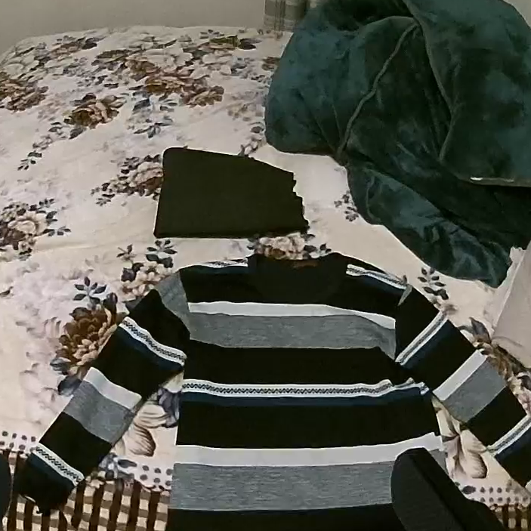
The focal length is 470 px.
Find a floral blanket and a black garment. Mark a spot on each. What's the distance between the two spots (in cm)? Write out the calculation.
Floral blanket: pixel (4, 254), depth: about 88.5 cm
Black garment: pixel (214, 196), depth: about 93.9 cm
Offset in the image plane: about 44.7 cm
Depth offset = 93.9 - 88.5 = 5.4 cm
Distance = sqrt(offset in the image plane^2 + depth offset^2) = sqrt(44.7^2 + 5.4^2) = 45.0 cm
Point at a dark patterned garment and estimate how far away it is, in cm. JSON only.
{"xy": [315, 366], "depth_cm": 74.0}
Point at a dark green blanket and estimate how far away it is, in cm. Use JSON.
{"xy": [432, 93], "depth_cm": 87.5}
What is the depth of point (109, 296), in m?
0.826
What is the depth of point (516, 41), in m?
0.752
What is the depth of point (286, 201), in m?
0.934
